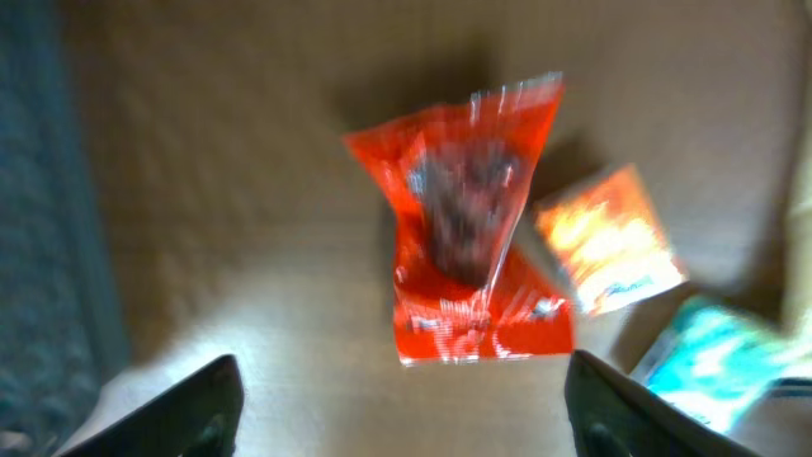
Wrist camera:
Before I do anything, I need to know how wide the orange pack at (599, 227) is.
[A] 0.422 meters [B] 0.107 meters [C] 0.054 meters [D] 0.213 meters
[C]
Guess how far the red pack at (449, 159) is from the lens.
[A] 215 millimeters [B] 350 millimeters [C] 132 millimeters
[A]
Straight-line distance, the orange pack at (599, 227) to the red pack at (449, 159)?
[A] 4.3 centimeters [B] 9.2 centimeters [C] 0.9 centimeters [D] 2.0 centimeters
[B]
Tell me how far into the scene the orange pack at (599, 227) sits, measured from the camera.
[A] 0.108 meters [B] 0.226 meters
[B]
